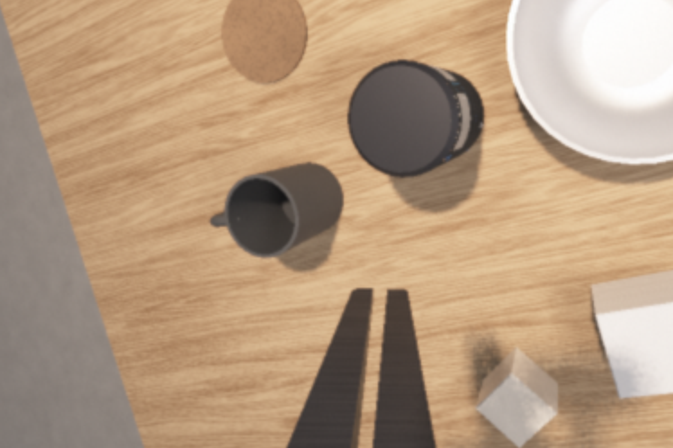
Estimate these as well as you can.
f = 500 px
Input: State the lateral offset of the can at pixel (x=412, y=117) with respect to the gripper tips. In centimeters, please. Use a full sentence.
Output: The horizontal offset in the image from the tool tip to the can at pixel (x=412, y=117) is 1.0 cm to the right.
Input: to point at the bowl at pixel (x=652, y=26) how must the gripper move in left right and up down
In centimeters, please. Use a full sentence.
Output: To face the bowl at pixel (x=652, y=26) head-on, the hand should translate 18.0 cm to the right and 5.4 cm up.
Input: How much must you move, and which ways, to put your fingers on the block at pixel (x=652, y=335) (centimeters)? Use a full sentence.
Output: From the current fingertip position, the block at pixel (x=652, y=335) is reached by moving 17.0 cm to the right, 13.1 cm down and 13.1 cm forward.
